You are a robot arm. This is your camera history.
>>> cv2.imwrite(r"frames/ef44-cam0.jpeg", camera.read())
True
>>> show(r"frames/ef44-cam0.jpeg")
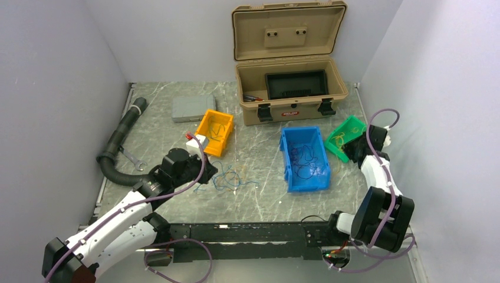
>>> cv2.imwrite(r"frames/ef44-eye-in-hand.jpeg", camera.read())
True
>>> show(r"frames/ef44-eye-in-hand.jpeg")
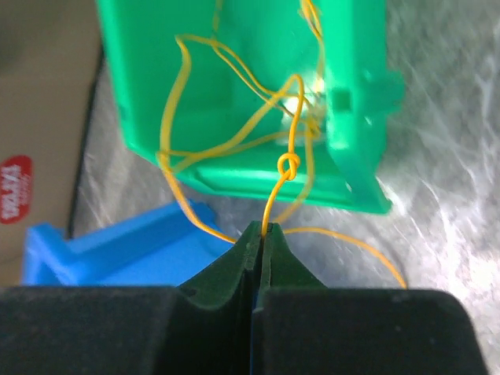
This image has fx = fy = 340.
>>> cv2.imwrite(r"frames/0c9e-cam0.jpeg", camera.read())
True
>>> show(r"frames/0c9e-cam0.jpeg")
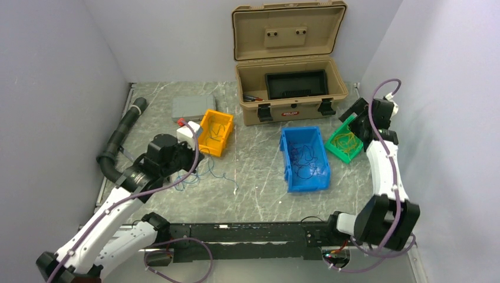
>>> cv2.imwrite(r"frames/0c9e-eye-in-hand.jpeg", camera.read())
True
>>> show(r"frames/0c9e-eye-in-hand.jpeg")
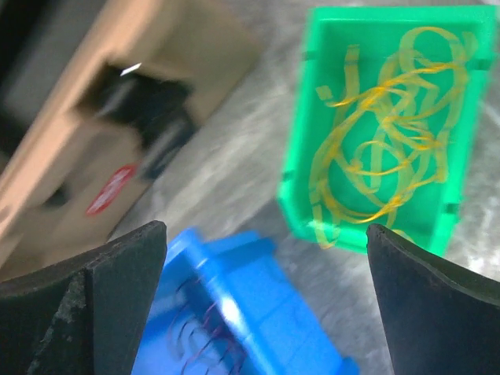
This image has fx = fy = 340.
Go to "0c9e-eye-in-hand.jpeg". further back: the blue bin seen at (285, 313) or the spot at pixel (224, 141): The spot at pixel (224, 141)
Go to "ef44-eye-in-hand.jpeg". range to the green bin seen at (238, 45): 209 mm
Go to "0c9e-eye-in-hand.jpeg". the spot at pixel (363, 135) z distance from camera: 294 mm
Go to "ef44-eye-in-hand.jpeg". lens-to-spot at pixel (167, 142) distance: 186 mm
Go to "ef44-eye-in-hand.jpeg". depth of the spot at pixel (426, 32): 152 mm
